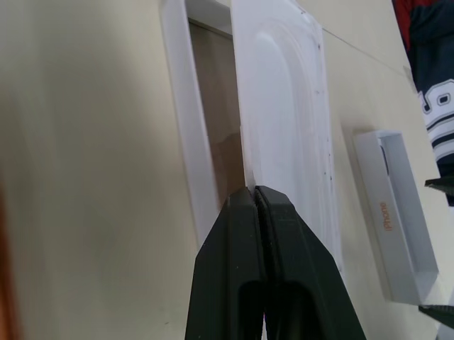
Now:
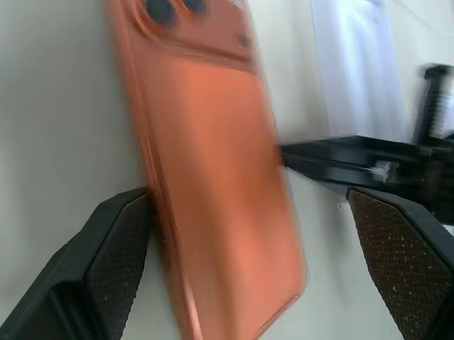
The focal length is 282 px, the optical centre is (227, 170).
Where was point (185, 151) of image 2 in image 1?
out of view
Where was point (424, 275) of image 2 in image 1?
on the gripper
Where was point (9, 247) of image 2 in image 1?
out of view
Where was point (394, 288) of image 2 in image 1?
on the gripper
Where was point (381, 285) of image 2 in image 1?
on the gripper
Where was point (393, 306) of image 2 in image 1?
on the gripper
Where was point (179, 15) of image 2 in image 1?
out of view
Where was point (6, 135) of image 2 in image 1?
out of view
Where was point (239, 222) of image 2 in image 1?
out of view
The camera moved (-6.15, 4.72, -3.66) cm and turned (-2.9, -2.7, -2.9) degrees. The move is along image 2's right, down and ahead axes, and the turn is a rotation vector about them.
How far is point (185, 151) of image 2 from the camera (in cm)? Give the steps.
Same point in image 1: out of view, so can't triangulate
Depth by eye ~ 9.4 cm
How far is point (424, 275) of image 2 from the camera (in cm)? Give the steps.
Same point in image 1: it moves with the camera, so can't triangulate
Depth by eye ~ 6.1 cm
